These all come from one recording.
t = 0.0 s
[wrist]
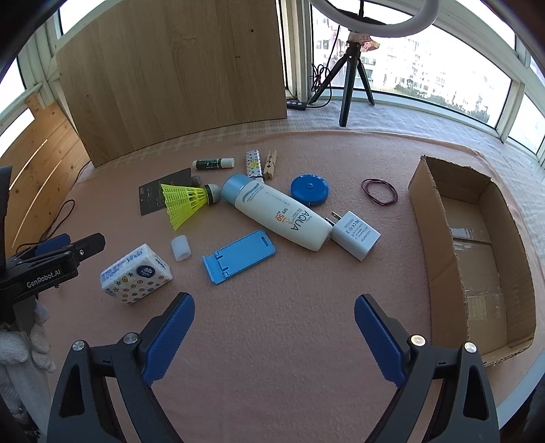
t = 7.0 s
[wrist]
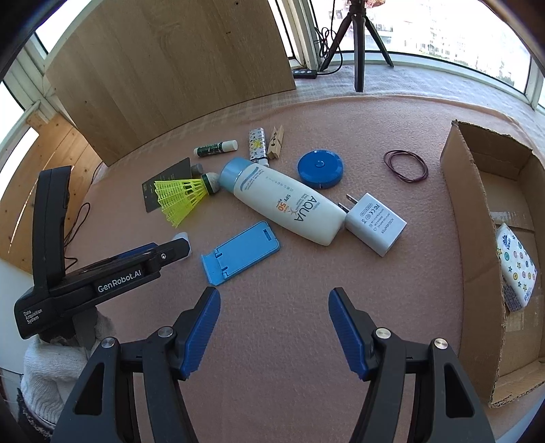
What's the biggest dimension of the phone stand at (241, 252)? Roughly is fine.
Roughly 79 millimetres.

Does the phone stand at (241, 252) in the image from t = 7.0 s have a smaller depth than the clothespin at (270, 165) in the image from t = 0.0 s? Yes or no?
Yes.

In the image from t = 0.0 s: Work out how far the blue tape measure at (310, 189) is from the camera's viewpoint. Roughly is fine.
Roughly 261 millimetres.

